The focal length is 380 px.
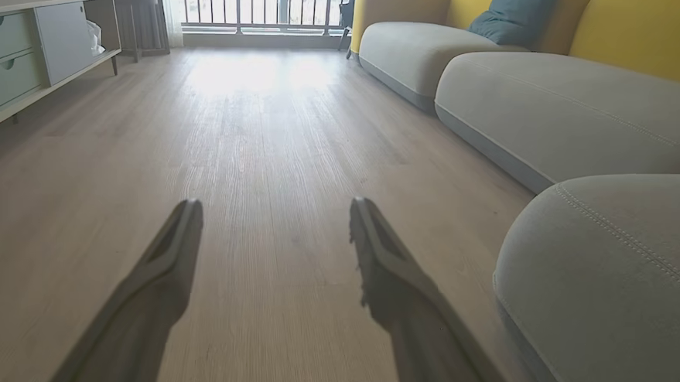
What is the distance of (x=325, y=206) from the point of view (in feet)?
3.52

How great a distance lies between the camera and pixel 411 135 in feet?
5.13

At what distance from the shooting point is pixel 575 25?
154.6 centimetres

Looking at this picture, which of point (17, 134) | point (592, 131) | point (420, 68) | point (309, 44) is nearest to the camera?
point (592, 131)

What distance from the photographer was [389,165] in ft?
4.36

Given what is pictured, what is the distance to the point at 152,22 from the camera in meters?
2.46

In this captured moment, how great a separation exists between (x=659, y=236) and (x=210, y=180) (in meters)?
1.02

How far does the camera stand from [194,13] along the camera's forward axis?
115.31 inches

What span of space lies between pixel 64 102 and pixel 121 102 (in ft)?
0.89

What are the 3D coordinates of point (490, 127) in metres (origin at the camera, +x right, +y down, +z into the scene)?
(0.495, -0.215, 1.322)

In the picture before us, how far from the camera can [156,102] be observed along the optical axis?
67.08 inches

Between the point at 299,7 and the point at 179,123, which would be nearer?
the point at 179,123

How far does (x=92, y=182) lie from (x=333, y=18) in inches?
105.74

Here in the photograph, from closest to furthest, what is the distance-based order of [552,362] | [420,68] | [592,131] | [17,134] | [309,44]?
[552,362] < [592,131] < [17,134] < [420,68] < [309,44]

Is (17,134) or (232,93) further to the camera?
(232,93)

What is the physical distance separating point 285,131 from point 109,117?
767 millimetres

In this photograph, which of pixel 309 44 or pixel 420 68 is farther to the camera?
pixel 309 44

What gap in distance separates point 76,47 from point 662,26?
7.174 feet

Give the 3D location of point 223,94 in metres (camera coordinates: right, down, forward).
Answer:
(-0.603, -0.499, 1.879)

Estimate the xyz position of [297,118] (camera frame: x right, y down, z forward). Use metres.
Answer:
(-0.188, -0.320, 1.646)

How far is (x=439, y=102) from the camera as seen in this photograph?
1.61 m

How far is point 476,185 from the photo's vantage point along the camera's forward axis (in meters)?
1.26

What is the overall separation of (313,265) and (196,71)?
6.037ft
